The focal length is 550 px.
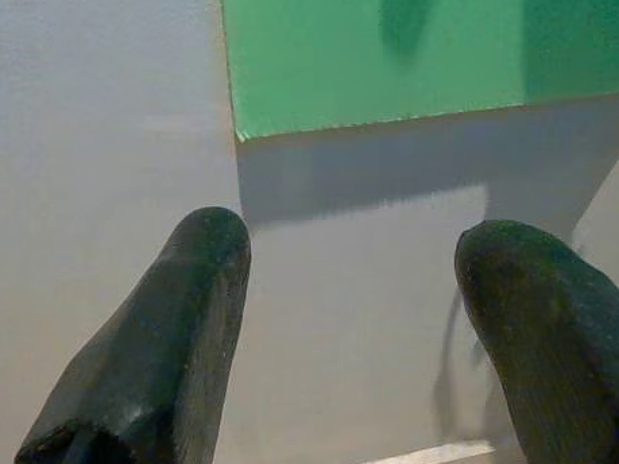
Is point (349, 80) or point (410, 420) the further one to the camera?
point (410, 420)

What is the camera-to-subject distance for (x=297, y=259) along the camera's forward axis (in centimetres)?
38.2

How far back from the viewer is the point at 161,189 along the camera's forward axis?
0.311 m

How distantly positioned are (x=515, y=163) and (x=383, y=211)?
92 millimetres

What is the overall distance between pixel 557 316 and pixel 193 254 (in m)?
0.050

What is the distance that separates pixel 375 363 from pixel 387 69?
0.326m

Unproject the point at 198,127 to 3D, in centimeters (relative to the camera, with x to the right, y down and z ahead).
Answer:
(-5.7, -5.4, 28.4)

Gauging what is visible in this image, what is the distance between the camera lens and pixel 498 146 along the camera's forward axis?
1.122ft

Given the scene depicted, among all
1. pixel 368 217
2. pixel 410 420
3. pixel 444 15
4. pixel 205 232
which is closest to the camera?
pixel 205 232

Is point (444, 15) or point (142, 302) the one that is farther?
point (444, 15)

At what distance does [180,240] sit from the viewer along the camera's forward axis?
0.288 ft

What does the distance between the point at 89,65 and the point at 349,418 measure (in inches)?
18.97

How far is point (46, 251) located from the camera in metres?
0.330

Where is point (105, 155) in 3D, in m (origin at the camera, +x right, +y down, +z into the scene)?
(-0.107, -0.040, 0.288)

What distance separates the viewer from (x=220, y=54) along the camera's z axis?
0.841 feet

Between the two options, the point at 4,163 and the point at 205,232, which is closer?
the point at 205,232

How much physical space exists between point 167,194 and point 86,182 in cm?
4.3

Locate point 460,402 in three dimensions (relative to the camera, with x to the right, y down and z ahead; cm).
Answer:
(17.7, 20.0, 65.7)

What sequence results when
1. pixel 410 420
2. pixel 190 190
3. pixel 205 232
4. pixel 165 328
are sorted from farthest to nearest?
pixel 410 420, pixel 190 190, pixel 205 232, pixel 165 328

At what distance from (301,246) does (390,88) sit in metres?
0.136

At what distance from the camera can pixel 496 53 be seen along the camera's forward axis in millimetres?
275

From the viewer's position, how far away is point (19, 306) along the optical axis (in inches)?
14.17

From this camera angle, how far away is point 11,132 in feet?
0.882
